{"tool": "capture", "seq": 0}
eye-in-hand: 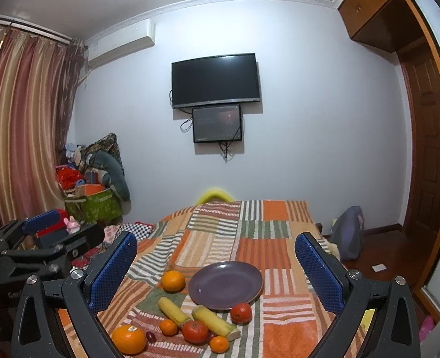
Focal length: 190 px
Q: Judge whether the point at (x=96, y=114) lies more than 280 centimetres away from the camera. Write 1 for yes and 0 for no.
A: 0
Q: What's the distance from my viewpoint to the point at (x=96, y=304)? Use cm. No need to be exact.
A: 6 centimetres
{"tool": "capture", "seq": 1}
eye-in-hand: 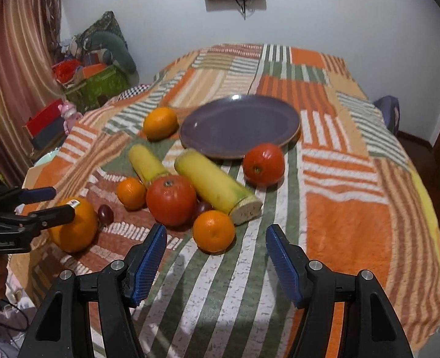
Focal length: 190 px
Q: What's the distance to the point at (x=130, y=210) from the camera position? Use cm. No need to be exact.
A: 20 centimetres
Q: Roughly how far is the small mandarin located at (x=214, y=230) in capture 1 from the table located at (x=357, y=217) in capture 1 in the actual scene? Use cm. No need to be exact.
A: 15 centimetres
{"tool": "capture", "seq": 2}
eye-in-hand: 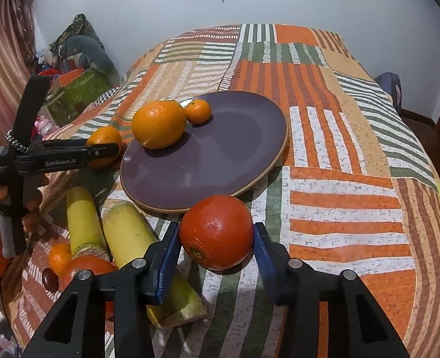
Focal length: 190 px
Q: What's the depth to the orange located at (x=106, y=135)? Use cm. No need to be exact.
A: 22 centimetres
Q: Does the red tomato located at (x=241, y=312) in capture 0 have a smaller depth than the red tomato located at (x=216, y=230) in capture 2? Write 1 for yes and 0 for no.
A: 0
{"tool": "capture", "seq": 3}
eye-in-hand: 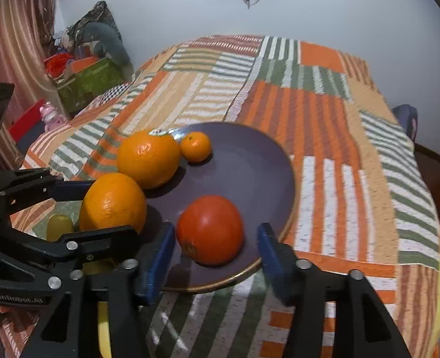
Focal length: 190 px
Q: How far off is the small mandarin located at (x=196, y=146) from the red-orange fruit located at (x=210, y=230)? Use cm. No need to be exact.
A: 11 centimetres
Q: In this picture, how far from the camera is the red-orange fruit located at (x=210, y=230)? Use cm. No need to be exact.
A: 11 centimetres
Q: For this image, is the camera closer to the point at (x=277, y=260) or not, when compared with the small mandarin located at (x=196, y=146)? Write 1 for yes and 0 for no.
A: 1
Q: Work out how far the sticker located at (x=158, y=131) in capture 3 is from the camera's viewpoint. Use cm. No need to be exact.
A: 17 centimetres
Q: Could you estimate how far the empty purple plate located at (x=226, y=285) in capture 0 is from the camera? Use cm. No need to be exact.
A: 44 centimetres
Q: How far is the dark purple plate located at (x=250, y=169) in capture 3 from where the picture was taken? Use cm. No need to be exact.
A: 18 centimetres
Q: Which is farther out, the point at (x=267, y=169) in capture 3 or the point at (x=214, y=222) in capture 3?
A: the point at (x=267, y=169) in capture 3
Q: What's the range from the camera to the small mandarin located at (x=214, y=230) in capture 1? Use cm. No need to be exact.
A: 14 centimetres
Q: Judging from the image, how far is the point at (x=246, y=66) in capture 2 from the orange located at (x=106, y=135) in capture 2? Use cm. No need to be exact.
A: 29 centimetres
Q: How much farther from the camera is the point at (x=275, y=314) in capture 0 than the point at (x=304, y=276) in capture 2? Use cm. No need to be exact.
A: 26 centimetres
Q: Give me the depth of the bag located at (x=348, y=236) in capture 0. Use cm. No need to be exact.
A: 122 centimetres
